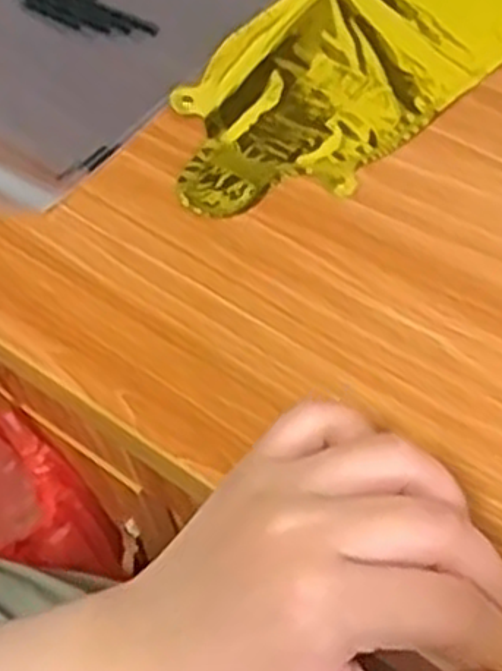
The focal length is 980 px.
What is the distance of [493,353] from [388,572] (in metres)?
0.123

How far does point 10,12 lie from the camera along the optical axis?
53.5 centimetres

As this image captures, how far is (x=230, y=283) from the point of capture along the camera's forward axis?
411mm

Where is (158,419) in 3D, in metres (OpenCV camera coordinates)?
(-0.034, 0.031, 0.380)

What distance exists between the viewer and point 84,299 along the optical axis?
1.353 ft

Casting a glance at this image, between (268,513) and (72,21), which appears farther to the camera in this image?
(72,21)

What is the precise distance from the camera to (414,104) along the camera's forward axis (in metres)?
0.458

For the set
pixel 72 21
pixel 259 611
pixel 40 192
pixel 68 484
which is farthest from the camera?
pixel 68 484

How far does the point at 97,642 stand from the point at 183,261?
0.160 meters

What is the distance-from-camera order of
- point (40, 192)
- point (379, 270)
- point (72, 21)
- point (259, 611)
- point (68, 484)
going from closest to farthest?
point (259, 611) < point (379, 270) < point (40, 192) < point (72, 21) < point (68, 484)

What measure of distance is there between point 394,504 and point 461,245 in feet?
0.495

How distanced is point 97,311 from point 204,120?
11.3 cm

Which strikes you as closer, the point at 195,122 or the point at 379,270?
the point at 379,270

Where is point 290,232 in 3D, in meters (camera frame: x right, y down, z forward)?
(0.017, -0.045, 0.425)

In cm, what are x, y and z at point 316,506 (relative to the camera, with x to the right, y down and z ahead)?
(2.0, 5.0, 29.6)

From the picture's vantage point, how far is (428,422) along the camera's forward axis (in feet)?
1.197

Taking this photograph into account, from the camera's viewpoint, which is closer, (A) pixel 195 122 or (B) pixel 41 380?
(B) pixel 41 380

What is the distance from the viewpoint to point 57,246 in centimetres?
43.2

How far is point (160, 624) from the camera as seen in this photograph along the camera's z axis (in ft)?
1.026

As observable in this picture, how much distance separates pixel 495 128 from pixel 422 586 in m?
0.239

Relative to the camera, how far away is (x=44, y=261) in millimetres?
427

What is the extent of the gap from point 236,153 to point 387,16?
0.393 ft

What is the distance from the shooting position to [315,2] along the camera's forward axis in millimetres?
505
